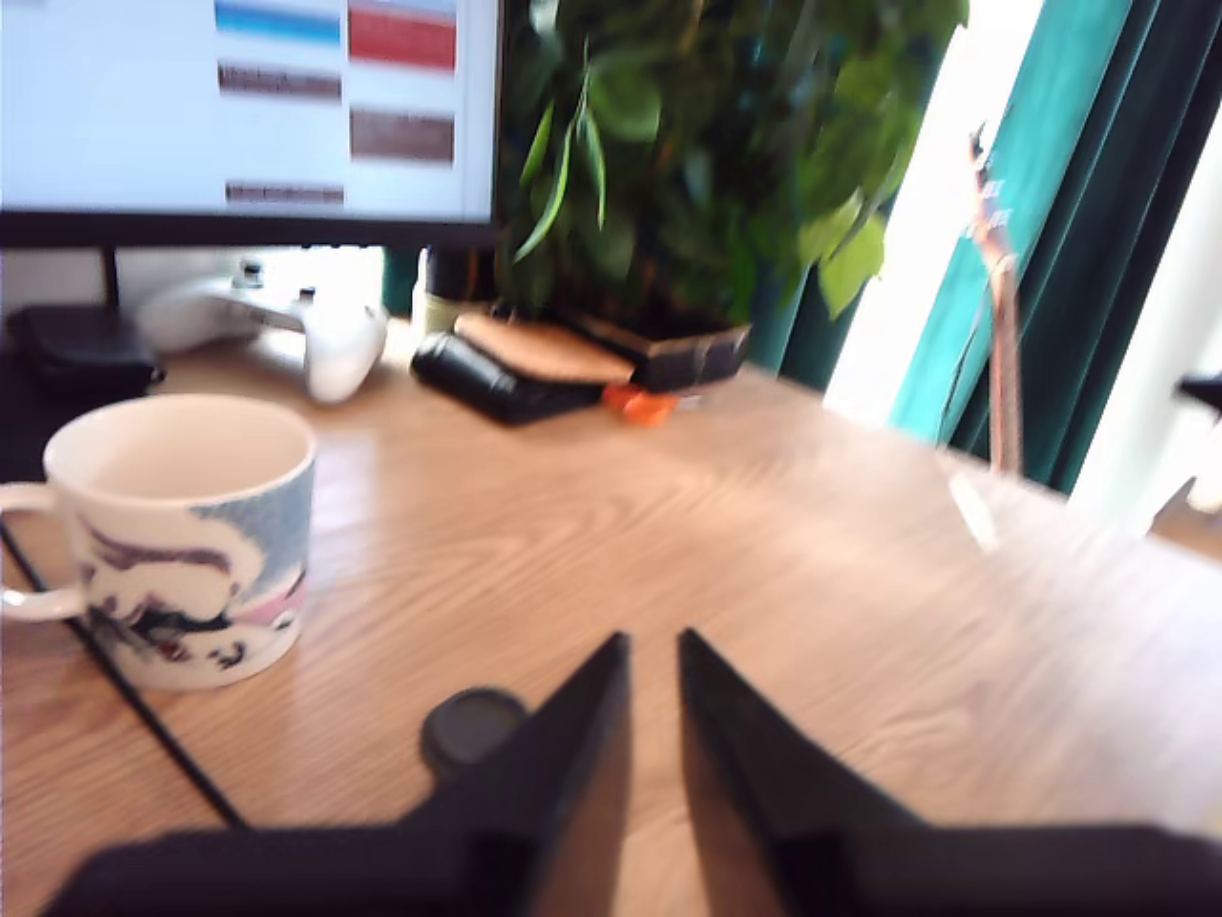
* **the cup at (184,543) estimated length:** 0.111 m
